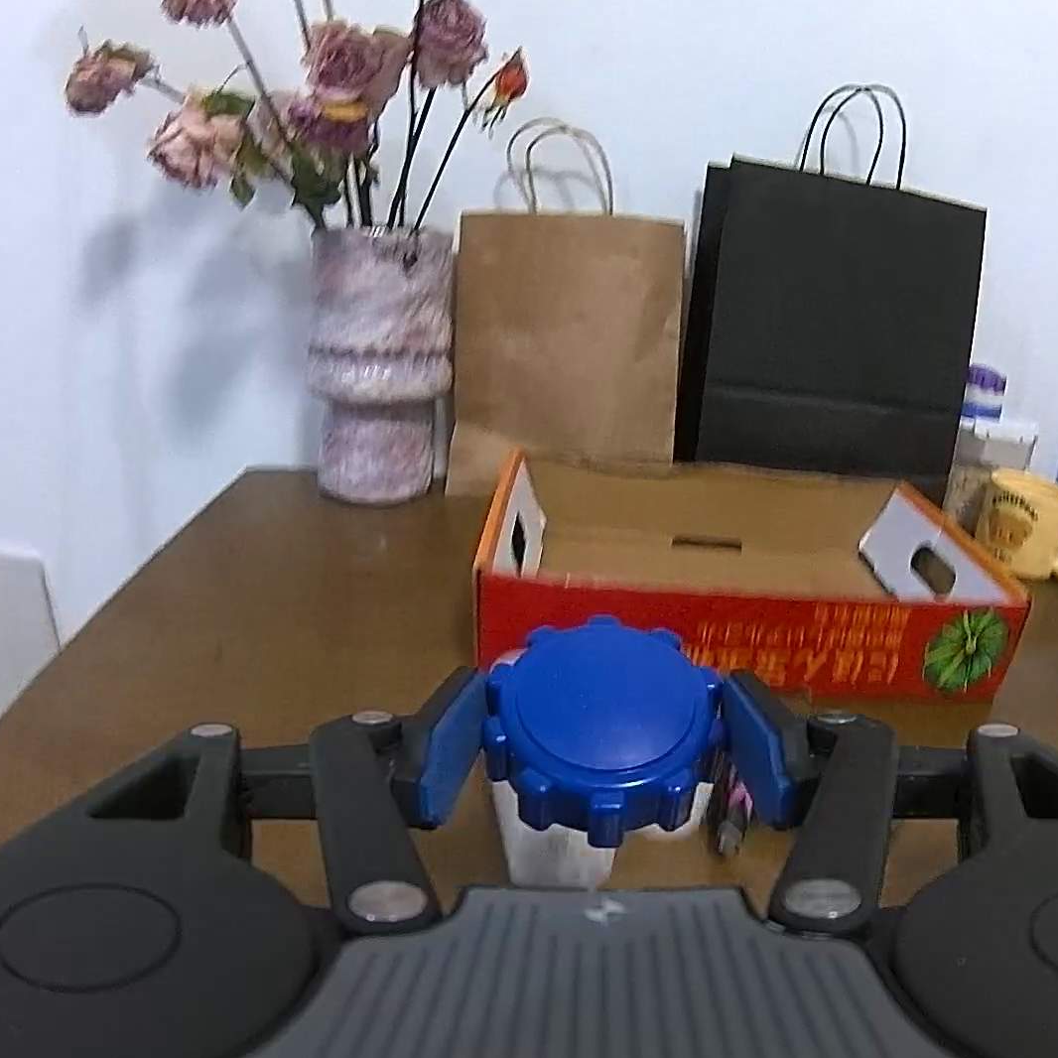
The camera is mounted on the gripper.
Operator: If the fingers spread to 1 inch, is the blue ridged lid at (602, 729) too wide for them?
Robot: yes
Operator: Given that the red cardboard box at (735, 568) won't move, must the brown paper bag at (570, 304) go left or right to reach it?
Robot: right
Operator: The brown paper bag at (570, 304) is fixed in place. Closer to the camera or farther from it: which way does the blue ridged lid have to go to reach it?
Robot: farther
